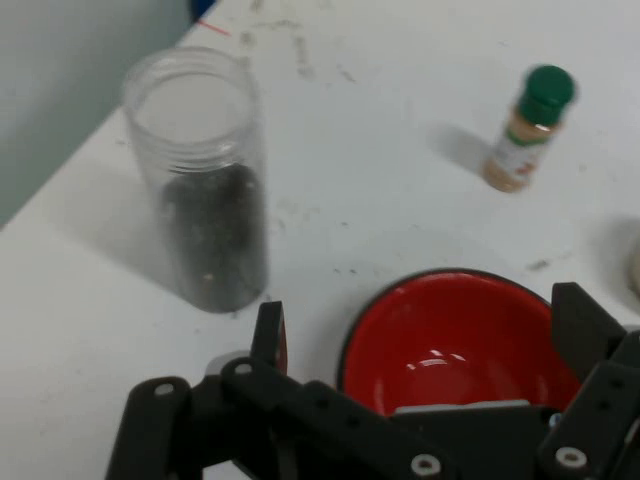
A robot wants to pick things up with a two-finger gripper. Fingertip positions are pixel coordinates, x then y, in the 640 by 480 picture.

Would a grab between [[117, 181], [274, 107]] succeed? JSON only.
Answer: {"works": true}

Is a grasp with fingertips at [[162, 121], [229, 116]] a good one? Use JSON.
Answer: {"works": false, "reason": "too_narrow"}

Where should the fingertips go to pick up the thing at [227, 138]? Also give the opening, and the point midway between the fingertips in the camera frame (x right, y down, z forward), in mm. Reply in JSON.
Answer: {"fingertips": [[111, 150], [279, 127]], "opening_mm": 82, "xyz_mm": [-61, -50, 298]}

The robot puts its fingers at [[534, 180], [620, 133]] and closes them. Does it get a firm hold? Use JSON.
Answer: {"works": false, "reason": "misses"}

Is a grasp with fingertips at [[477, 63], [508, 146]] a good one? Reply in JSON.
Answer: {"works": false, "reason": "slips"}

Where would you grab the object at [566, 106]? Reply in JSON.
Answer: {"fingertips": [[497, 98], [575, 132]]}

